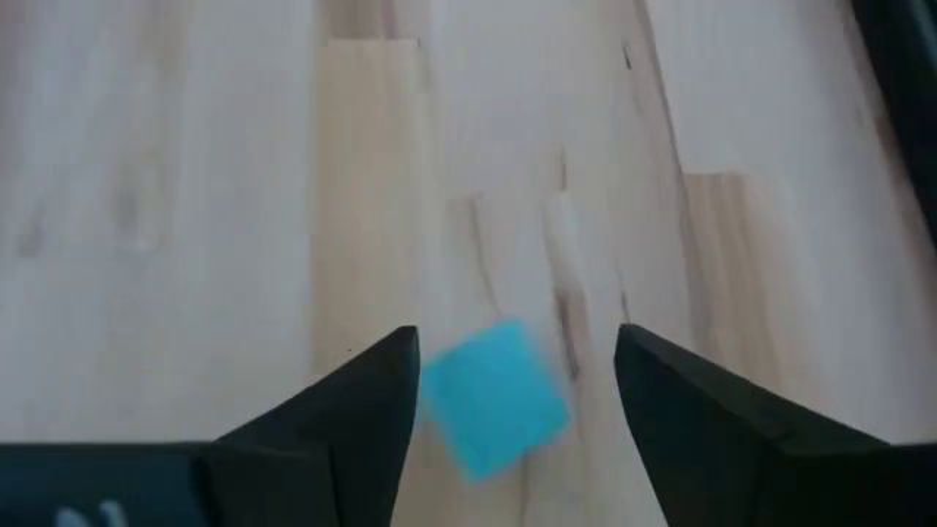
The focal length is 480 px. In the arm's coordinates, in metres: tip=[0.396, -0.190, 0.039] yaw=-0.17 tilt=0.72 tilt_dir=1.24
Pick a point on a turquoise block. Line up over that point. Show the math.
Turquoise block: pixel (495, 407)
Spot straight below the gripper: (494, 370)
Offset right in the picture ~ 0.000 m
Offset up in the picture ~ -0.011 m
Picture right, in the arm's axes = (cos(yaw), sin(yaw)) = (cos(-0.17), sin(-0.17)) = (0.986, -0.169)
Picture up, in the arm's axes = (-sin(yaw), cos(yaw)) = (0.169, 0.986)
Move = offset right * picture right + offset up * picture up = 0.000 * (0.986, -0.169) + (-0.011) * (0.169, 0.986) = (-0.002, -0.011) m
Goal = tip + move = (0.396, -0.190) + (-0.002, -0.011) = (0.394, -0.201) m
Length of the move = sqrt((-0.002)**2 + (-0.011)**2) = 0.011 m
Already lined up (within 0.02 m)? 0.011 < 0.02, so yes
